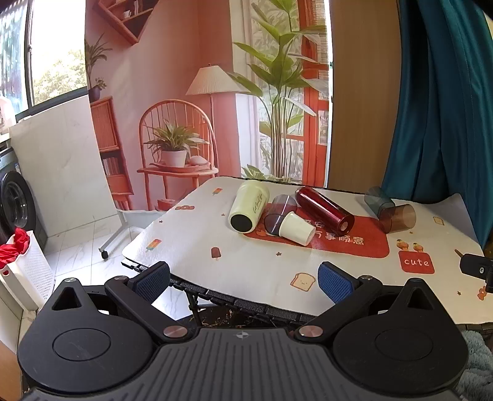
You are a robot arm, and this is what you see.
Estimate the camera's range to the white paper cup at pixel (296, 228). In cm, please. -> Maybe 48.7 centimeters.
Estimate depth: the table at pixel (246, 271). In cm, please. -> 44.0 centimeters from the camera.
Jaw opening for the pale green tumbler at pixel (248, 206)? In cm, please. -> About 7.3 centimeters, judging by the image.
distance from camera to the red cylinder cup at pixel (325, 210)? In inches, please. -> Estimated at 21.2 inches.
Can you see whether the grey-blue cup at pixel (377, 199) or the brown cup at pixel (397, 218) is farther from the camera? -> The grey-blue cup, it's more distant.
